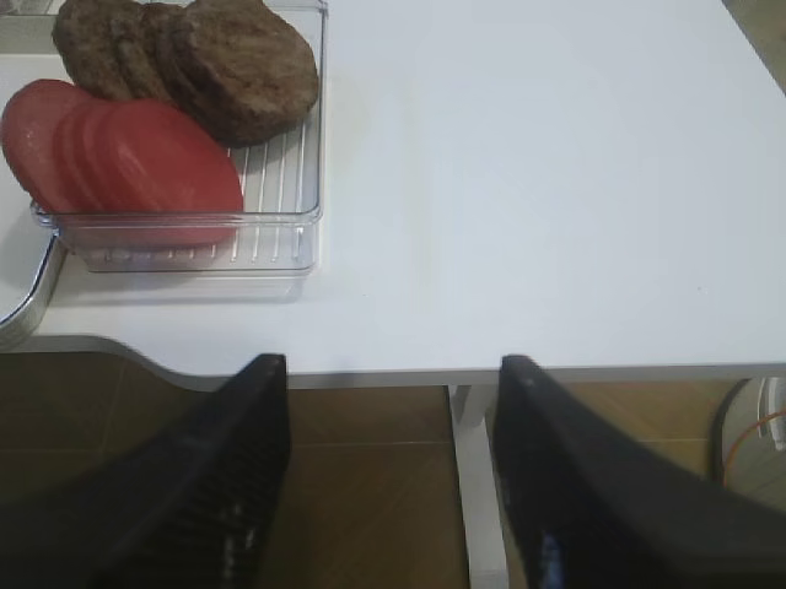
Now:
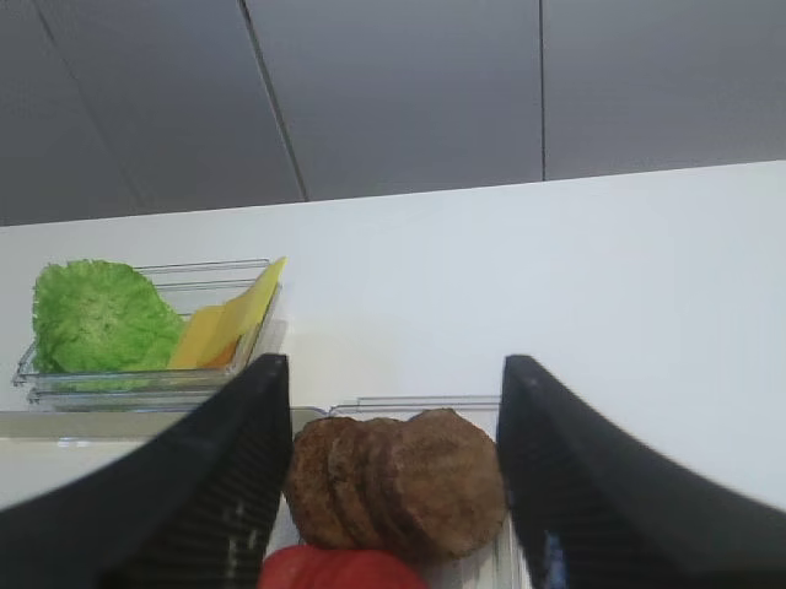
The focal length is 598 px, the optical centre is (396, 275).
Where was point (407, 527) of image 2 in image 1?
[203, 83]
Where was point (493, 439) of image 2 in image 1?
[304, 38]
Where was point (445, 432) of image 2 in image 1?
[251, 16]
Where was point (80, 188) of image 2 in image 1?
out of view
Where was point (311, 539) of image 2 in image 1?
[90, 88]
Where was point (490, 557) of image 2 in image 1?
[296, 144]
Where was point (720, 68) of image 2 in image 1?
out of view
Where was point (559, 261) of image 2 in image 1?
out of view
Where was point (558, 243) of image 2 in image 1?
out of view
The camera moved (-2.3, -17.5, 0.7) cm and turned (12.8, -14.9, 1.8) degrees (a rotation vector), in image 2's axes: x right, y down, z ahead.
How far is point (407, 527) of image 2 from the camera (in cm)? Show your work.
Same point in image 1: (203, 83)
Lens distortion: small
Without the rotation = (203, 83) rotated by (-12.8, 14.9, -1.8) degrees = (366, 232)
Parallax in y = 232 - 527 = -295 px
Pixels from centre = 232 - 275 = -43 px
Depth = (focal length · move down - pixels from centre · move ahead) / parallax = (598 · (-17.5) - (-43) · 0.7) / (-295) = (-10465 - (-30.1)) / (-295) = -10434.9 / (-295) = 35.4 cm
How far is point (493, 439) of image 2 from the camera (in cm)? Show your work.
Same point in image 1: (304, 38)
Lens distortion: small
Without the rotation = (304, 38) rotated by (-12.8, 14.9, -1.8) degrees = (457, 184)
Parallax in y = 184 - 439 = -255 px
Pixels from centre = 184 - 275 = -91 px
Depth = (focal length · move down - pixels from centre · move ahead) / parallax = (598 · (-17.5) - (-91) · 0.7) / (-255) = (-10465 - (-63.7)) / (-255) = -10401.3 / (-255) = 40.8 cm
